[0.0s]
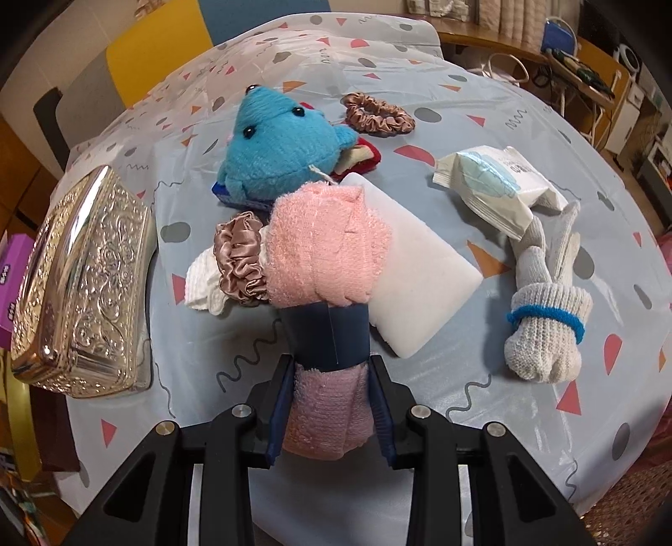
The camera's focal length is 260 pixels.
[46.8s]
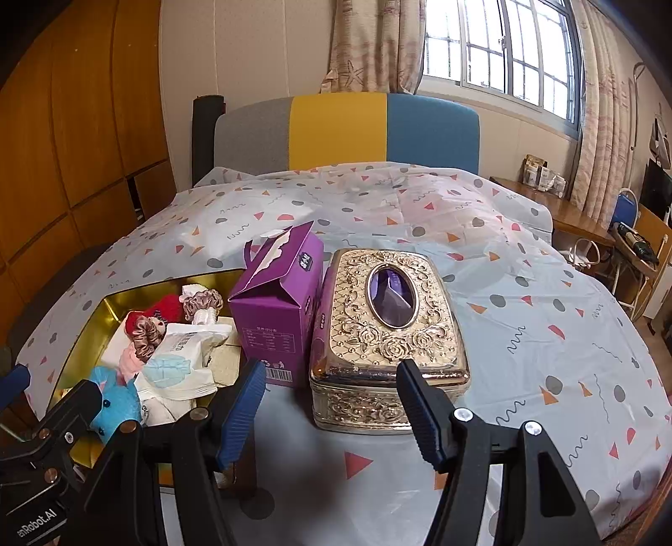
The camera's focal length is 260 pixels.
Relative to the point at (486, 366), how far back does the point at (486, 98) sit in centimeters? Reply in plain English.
My estimate is 57.8 cm.

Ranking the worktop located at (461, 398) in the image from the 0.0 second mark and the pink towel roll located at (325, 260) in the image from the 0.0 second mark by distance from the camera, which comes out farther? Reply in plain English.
The worktop is more distant.

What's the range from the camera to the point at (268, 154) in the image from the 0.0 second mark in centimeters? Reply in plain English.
12.6 cm, roughly.

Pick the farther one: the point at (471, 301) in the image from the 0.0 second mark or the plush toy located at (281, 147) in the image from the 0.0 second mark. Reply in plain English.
The point at (471, 301) in the image from the 0.0 second mark is the more distant one.

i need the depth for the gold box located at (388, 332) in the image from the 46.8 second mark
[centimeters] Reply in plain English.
It's 18.8 cm away.

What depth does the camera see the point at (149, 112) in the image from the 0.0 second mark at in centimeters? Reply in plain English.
45.2 cm.

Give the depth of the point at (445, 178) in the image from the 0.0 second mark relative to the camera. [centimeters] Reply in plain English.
17.3 cm.

